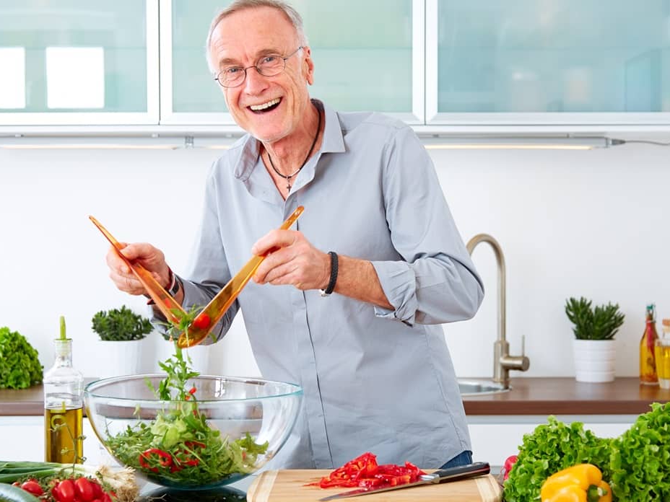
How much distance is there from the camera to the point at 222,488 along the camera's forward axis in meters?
1.42

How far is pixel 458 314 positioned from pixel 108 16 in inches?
68.5

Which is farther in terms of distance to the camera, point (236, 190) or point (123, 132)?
point (123, 132)

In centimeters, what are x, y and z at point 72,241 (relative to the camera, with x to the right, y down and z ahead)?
(-87, -3, 323)

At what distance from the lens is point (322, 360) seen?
1.77 m

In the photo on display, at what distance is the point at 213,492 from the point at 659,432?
2.07 feet

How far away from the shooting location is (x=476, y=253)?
10.4ft

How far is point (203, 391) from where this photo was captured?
1.51 meters

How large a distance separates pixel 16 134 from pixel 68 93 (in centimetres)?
24

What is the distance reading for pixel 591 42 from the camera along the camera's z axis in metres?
2.86

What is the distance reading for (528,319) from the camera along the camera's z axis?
10.4 ft

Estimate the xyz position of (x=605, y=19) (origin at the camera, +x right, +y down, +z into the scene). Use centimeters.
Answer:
(81, -70, 286)

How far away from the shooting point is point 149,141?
2.98 metres

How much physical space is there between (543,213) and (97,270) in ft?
4.91

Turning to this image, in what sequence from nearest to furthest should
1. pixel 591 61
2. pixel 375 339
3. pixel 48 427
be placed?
pixel 48 427, pixel 375 339, pixel 591 61

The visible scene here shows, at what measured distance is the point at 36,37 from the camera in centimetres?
291

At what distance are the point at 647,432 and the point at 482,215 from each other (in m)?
2.05

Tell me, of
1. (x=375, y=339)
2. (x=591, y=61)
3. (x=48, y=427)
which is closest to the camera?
(x=48, y=427)

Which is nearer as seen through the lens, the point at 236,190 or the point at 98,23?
the point at 236,190

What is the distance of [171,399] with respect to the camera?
138 centimetres

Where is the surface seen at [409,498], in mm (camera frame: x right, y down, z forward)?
(99, 329, 1273)

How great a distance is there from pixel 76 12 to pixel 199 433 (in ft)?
6.49
